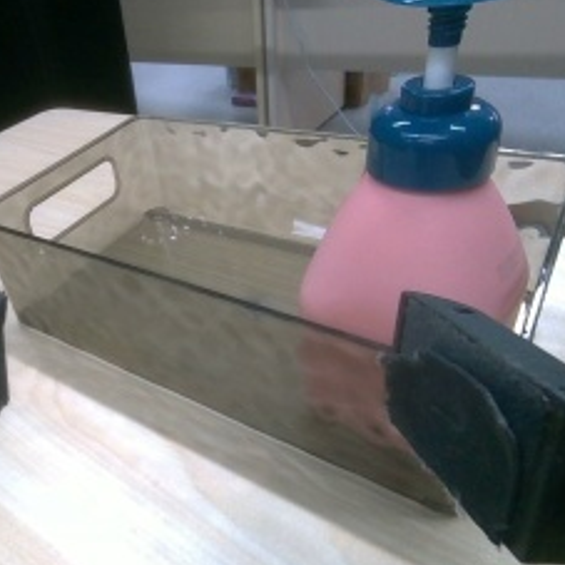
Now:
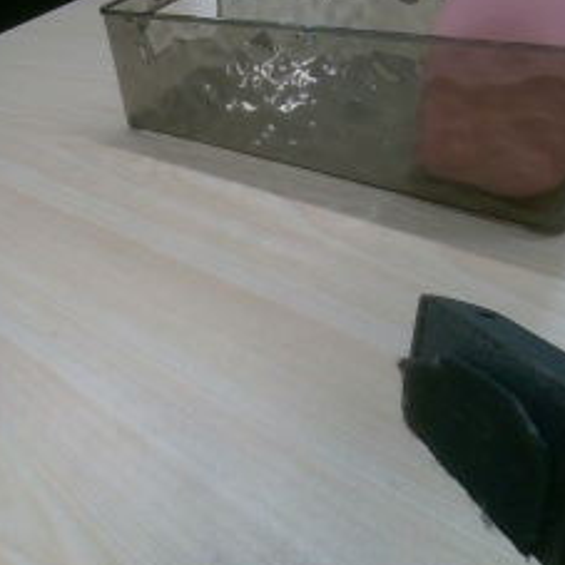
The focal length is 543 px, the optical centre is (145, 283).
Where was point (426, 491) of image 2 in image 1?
out of view
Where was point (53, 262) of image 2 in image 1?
out of view
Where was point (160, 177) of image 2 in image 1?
[41, 400]
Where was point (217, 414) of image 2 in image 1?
out of view
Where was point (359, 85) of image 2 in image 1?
[232, 343]
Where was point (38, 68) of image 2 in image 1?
out of view
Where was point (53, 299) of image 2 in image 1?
out of view
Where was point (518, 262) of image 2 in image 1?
[414, 559]
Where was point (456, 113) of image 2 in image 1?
[332, 390]
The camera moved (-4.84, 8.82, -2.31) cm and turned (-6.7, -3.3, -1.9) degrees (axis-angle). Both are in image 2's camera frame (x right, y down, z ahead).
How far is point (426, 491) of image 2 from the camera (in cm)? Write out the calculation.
Match in image 1: out of view, so can't triangulate
Depth by eye ≈ 16.1 cm
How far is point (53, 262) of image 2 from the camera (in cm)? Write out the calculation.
Match in image 1: out of view, so can't triangulate
Depth by eye ≈ 27.5 cm
